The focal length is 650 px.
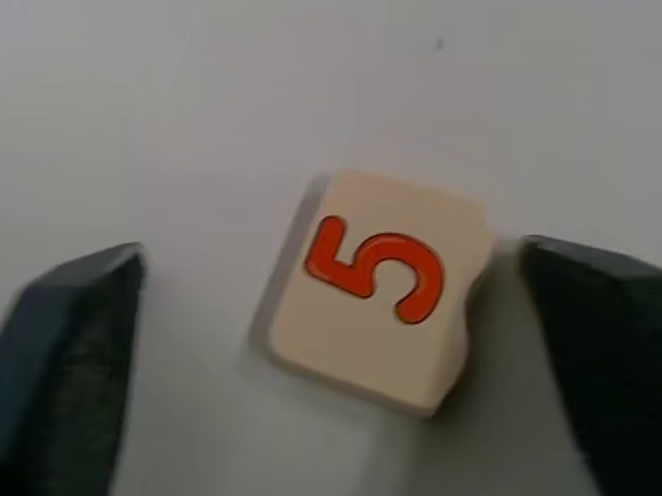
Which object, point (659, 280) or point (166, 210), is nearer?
point (659, 280)

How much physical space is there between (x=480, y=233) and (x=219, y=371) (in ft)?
0.149

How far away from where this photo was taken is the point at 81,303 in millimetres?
75

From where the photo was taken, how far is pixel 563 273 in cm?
9.2

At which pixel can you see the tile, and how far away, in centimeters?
(376, 286), 10.0 centimeters

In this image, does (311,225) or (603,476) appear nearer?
(603,476)

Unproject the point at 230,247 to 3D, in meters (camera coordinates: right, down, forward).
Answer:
(-0.016, 0.000, 0.102)

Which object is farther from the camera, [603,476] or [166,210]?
[166,210]

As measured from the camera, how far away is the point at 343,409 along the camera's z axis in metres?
0.092

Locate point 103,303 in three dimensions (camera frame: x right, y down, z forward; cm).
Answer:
(-2.9, 0.7, 8.1)

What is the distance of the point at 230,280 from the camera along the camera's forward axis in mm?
99

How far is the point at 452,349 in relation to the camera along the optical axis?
0.314 ft

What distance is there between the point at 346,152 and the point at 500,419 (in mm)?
48

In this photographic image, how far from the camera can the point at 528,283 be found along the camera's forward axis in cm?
10.1

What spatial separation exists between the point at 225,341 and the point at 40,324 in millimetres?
31

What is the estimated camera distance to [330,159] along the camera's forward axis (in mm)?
111

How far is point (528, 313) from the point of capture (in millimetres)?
102

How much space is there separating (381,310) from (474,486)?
0.026m
